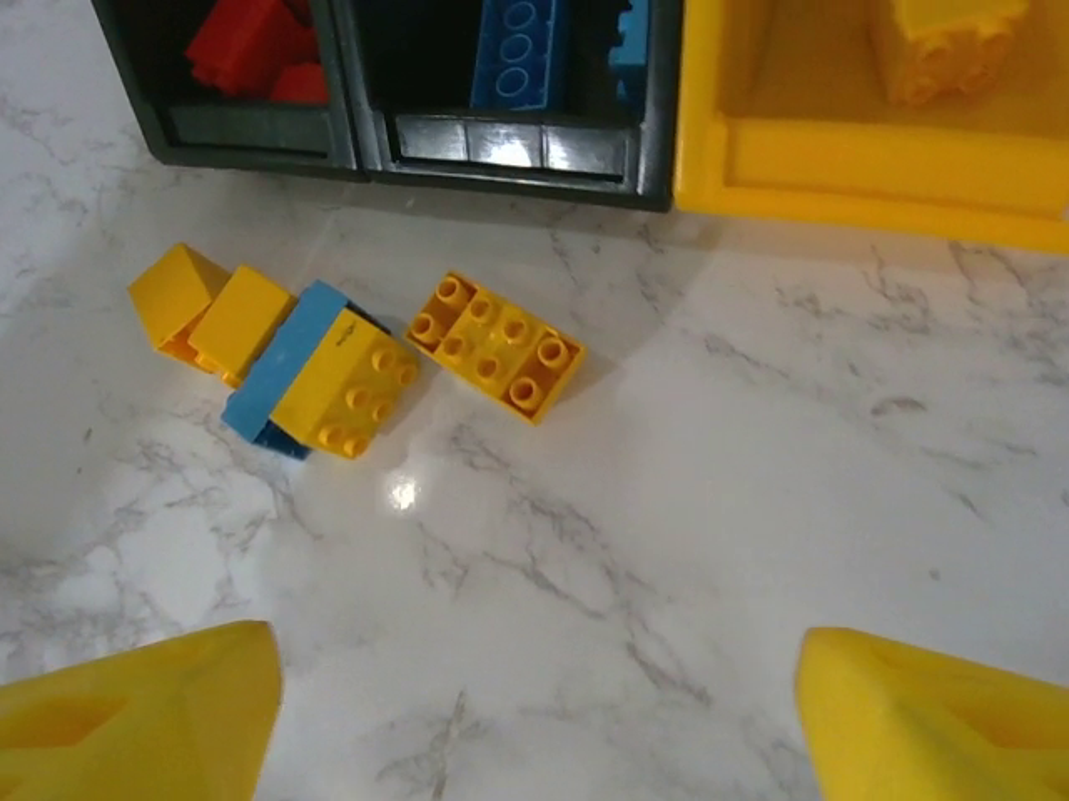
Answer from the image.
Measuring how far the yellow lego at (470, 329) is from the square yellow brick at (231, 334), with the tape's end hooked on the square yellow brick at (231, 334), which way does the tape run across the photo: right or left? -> right
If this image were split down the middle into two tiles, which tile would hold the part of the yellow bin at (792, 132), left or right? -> right
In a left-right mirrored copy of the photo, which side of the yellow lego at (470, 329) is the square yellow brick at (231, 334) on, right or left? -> right
